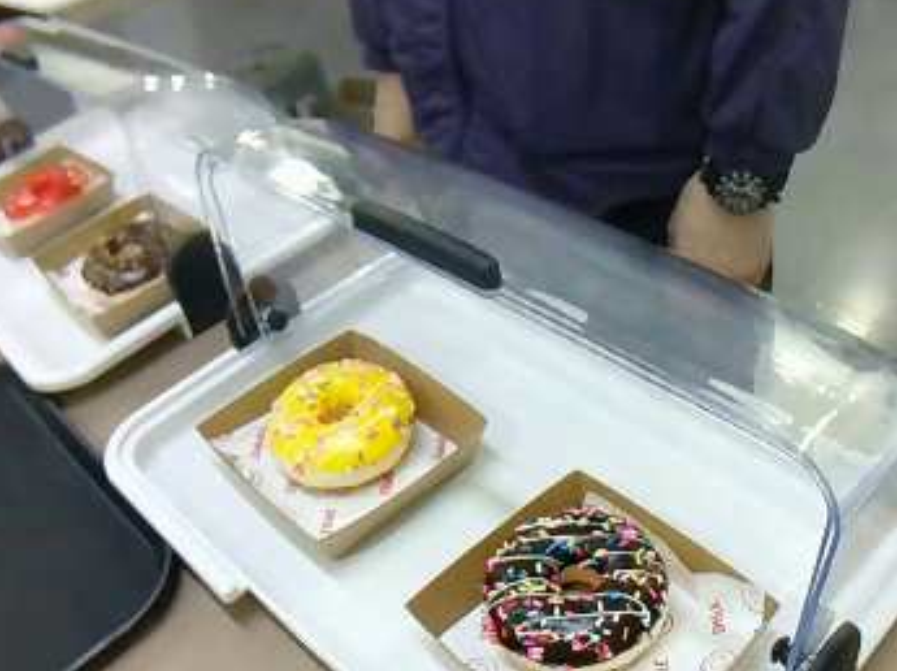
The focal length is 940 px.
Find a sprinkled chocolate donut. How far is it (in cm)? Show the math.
Pixel: (578, 581)
Opposite edges: (487, 591), (666, 591)
Size in pixels = 666 - 487 = 179 px
Actual size ~ 8.9 cm
Distance = focal length * actual size / size in pixels = 940 * 8.9 / 179 = 46.7 cm
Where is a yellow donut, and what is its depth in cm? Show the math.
Pixel: (341, 425)
Opposite edges: (277, 456), (407, 391)
Size in pixels = sqrt((407 - 277)**2 + (456 - 391)**2) = 145 px
Actual size ~ 8.9 cm
Distance = focal length * actual size / size in pixels = 940 * 8.9 / 145 = 57.7 cm
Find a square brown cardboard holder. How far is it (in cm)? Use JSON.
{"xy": [445, 412], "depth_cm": 58.2}
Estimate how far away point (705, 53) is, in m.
0.683
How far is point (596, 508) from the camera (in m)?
0.506
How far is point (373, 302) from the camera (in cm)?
69.6
